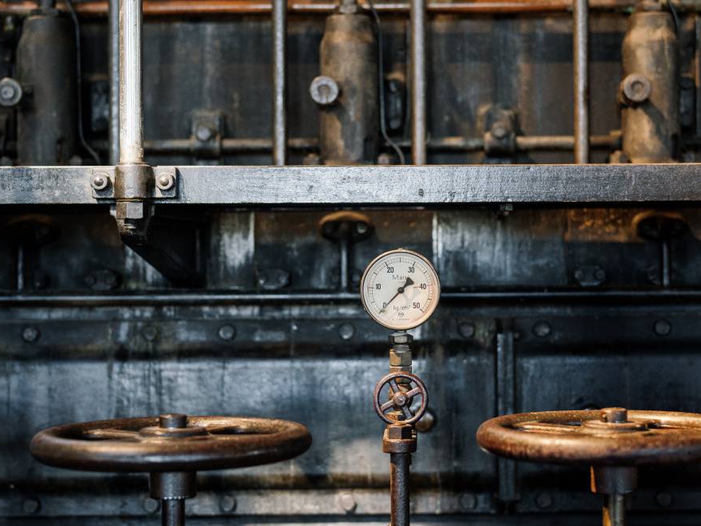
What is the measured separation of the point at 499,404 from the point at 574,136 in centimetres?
82

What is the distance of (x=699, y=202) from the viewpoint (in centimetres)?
259

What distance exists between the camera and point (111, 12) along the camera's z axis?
9.43ft

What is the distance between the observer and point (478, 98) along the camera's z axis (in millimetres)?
3168

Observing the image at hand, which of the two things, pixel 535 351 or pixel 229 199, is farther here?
pixel 535 351

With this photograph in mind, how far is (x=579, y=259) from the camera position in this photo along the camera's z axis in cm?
312

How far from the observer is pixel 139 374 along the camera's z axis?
10.2ft

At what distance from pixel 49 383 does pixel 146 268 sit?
1.47 ft

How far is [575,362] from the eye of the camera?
9.95 feet

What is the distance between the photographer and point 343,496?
310 centimetres

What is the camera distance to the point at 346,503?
122 inches

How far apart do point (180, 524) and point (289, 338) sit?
915 millimetres

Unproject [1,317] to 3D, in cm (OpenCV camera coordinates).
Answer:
(-107, 17, 318)

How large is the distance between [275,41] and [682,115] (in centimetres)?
126

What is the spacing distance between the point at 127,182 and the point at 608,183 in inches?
46.7

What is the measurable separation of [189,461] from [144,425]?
433 mm

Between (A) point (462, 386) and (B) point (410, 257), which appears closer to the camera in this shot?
(B) point (410, 257)

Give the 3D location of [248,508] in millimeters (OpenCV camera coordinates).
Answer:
(-307, 743, 3116)

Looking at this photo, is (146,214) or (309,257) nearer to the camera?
(146,214)

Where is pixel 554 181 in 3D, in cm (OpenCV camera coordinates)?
(51, -21, 255)

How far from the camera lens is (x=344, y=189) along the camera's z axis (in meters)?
2.57
